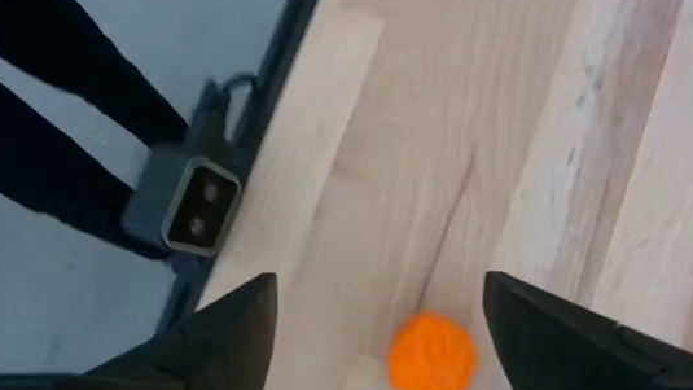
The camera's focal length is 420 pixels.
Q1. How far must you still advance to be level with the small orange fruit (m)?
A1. 0.04 m

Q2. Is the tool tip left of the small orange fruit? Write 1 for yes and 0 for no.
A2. 1

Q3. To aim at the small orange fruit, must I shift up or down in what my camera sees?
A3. down

